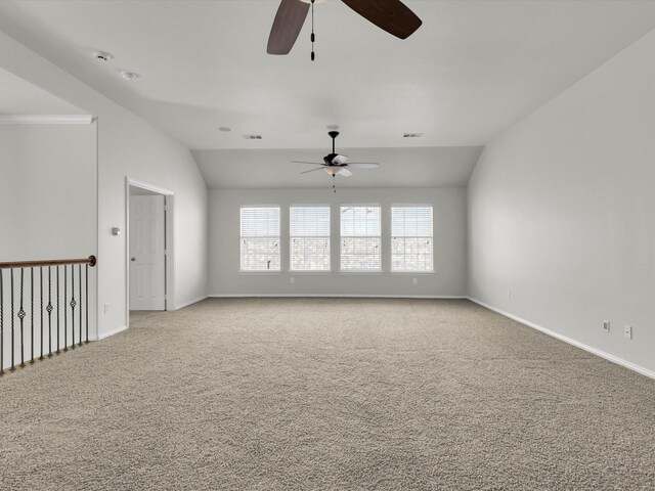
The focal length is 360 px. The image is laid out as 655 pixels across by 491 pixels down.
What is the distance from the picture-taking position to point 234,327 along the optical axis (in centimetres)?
512

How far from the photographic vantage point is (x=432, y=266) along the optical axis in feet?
27.2

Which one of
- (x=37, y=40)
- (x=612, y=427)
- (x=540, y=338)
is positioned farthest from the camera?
(x=540, y=338)

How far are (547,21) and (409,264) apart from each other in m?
5.89

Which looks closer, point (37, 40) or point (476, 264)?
point (37, 40)

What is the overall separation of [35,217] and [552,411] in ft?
18.5

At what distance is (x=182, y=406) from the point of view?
2.53m

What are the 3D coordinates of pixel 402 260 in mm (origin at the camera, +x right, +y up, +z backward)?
(1768, -349, -8406)

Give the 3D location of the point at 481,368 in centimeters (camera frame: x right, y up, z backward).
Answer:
(143, -115, -333)

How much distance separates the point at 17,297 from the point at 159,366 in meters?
2.38

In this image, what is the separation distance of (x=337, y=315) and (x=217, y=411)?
371 centimetres

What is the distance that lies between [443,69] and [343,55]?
1.12 metres

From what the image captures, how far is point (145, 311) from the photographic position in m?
6.36

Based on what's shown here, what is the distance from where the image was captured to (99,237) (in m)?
4.41

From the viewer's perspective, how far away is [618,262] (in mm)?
3553

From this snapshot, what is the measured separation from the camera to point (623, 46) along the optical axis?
3391mm

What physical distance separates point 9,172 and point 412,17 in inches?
196

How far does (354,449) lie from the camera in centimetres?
198

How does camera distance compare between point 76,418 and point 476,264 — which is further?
point 476,264

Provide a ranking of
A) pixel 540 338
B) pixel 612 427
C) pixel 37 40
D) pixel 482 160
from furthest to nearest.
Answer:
1. pixel 482 160
2. pixel 540 338
3. pixel 37 40
4. pixel 612 427

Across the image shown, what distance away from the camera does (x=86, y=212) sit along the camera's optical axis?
4.36 meters

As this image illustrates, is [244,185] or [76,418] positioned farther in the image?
[244,185]

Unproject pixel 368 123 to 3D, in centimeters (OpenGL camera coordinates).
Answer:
(64, 189, -554)
